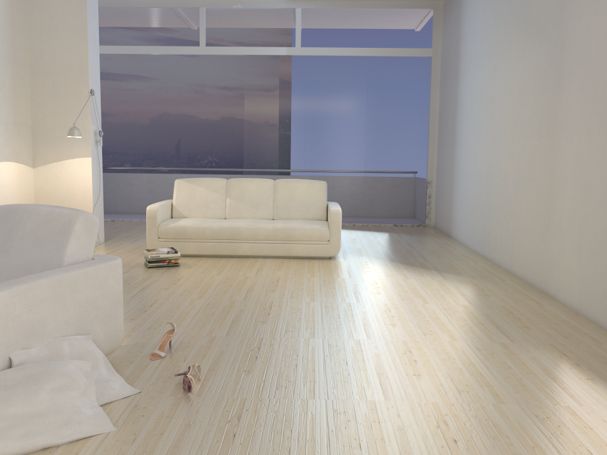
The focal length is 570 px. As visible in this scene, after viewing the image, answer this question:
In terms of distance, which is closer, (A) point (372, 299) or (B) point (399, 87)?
(A) point (372, 299)

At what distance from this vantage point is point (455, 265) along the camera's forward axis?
6067 millimetres

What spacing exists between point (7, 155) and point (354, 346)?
15.6ft

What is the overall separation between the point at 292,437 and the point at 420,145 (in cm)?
751

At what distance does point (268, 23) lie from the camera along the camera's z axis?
10.1 metres

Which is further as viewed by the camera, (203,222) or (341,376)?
(203,222)

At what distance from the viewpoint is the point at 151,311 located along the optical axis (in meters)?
4.10

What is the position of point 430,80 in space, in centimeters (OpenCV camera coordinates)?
(205, -237, 912)

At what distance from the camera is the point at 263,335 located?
3.59m

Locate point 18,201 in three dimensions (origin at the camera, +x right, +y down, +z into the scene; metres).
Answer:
(-3.26, -0.29, 6.45)

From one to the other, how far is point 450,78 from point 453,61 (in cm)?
25

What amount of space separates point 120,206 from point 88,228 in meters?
7.92

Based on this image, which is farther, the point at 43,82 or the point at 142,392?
the point at 43,82

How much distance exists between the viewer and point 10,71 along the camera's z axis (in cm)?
621

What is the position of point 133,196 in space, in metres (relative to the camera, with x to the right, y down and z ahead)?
(-3.16, -0.57, 10.51)

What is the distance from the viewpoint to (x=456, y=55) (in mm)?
8018

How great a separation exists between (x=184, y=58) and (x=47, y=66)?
26.0ft

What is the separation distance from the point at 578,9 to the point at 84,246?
3.92 m

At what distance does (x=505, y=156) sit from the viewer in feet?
19.4

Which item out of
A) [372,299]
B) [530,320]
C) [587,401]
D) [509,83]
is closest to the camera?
[587,401]

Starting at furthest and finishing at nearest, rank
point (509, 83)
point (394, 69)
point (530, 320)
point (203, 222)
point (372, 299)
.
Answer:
1. point (394, 69)
2. point (203, 222)
3. point (509, 83)
4. point (372, 299)
5. point (530, 320)

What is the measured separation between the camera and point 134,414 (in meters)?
2.49

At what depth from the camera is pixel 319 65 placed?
908cm
